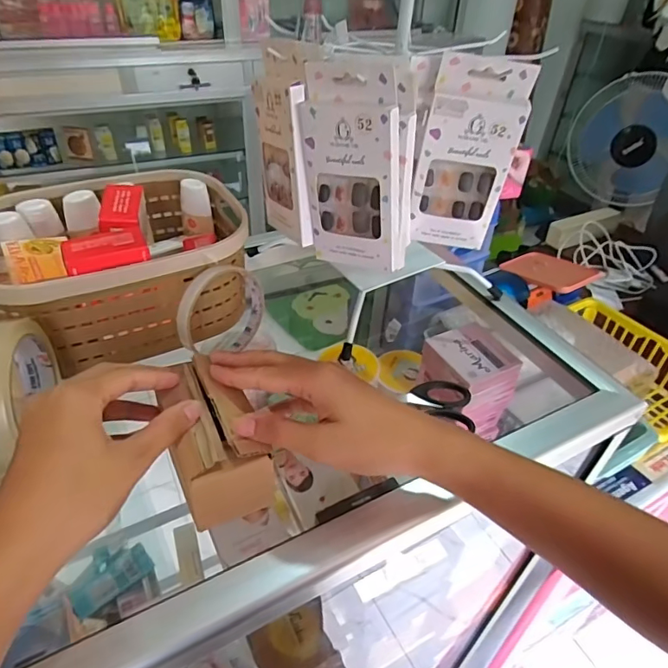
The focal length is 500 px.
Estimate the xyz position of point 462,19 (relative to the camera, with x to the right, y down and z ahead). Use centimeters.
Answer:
(51.1, -125.2, 197.6)

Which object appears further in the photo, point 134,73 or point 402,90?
point 134,73

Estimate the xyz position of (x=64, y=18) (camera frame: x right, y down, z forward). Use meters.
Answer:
(-0.786, -0.920, 1.449)

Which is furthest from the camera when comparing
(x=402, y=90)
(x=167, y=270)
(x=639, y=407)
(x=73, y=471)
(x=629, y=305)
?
(x=629, y=305)

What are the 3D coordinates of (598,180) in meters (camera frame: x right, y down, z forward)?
(0.964, -0.560, 1.810)

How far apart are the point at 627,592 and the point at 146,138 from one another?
270.7cm

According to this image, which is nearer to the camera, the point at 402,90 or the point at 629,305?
the point at 402,90

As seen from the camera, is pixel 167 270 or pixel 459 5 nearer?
pixel 167 270

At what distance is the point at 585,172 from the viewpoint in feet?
5.975

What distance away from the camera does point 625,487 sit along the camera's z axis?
24.67 inches

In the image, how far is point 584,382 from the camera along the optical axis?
440 mm

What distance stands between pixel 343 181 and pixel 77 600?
0.643 metres

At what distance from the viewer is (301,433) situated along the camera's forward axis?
0.954ft

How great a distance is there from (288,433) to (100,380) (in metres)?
0.110

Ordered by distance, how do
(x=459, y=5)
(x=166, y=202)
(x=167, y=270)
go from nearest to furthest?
(x=167, y=270) → (x=166, y=202) → (x=459, y=5)

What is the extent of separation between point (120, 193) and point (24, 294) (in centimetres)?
12.9

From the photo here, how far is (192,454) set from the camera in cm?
29.5

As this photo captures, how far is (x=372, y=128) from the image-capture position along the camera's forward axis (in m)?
0.327

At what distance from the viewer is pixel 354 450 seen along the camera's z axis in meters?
0.283

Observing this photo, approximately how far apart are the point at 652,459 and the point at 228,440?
2.020ft

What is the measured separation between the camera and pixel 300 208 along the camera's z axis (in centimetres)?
38.7

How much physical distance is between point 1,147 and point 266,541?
4.914 feet

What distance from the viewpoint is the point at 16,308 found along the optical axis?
34.8 cm
